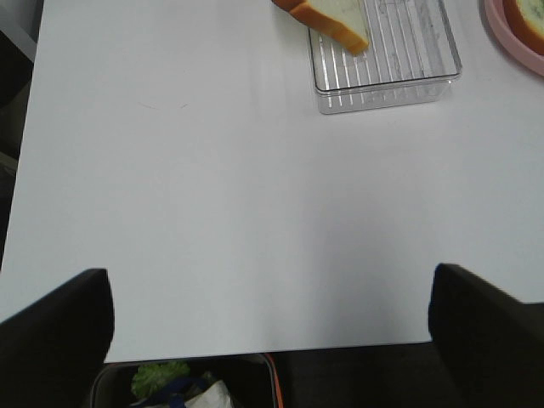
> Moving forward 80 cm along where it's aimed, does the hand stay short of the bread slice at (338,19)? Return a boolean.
false
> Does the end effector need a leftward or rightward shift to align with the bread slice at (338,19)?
right
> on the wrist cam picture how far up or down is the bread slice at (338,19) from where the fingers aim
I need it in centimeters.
up by 7.8 cm
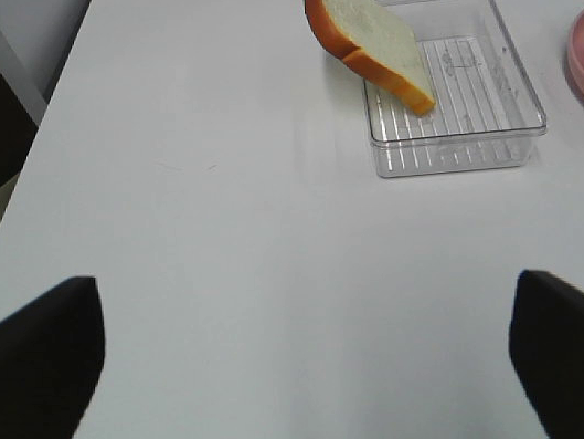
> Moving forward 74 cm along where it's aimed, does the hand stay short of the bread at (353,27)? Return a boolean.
false
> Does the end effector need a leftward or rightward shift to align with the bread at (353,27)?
right
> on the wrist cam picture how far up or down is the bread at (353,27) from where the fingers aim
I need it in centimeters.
up by 2.2 cm
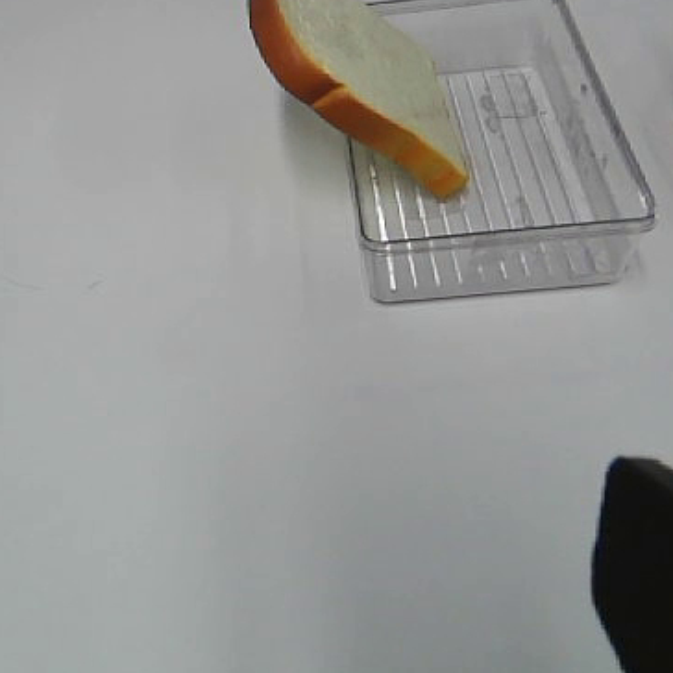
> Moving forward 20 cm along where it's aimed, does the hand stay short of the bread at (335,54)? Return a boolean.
true
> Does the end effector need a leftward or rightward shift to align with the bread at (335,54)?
right
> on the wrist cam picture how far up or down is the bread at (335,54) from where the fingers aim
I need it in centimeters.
up by 2.1 cm
